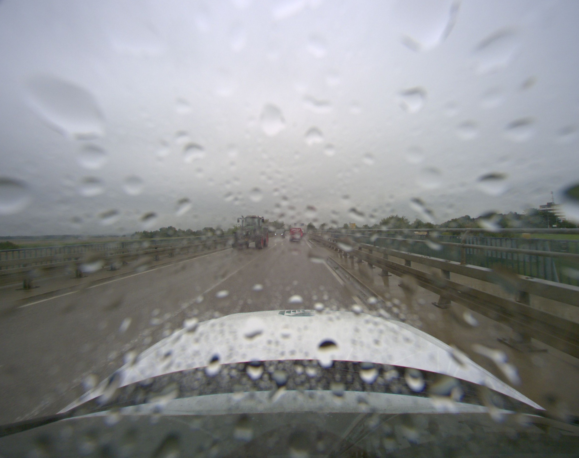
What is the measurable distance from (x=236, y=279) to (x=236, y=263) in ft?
11.1

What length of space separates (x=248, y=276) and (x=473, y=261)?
6.76 metres

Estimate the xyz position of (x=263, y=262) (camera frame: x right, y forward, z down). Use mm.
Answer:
(-1376, 9953, 1578)

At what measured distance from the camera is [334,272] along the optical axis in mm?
7457

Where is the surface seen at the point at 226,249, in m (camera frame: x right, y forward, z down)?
(-5.58, 18.06, 1.75)

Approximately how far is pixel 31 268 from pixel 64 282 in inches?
33.9

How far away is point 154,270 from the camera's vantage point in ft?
27.7

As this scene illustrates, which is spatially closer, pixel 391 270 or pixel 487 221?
pixel 391 270

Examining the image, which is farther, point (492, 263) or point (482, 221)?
point (482, 221)

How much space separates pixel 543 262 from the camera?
457 centimetres

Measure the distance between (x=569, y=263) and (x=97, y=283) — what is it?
1141 centimetres

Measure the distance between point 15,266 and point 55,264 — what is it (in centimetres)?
109

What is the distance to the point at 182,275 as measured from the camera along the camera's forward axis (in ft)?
24.9

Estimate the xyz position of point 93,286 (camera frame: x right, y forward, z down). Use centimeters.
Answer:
(-558, 605, 162)

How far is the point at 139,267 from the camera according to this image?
8.72m

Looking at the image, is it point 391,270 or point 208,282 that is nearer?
point 391,270

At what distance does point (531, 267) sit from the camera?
15.8ft

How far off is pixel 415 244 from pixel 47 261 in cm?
1347

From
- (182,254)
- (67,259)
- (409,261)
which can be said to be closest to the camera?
(409,261)

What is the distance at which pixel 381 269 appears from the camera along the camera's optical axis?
22.4ft

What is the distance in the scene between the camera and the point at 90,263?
722cm

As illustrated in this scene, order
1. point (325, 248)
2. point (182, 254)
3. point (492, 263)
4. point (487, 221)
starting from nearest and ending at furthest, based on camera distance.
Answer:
1. point (492, 263)
2. point (182, 254)
3. point (325, 248)
4. point (487, 221)

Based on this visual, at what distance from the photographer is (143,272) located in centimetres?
817
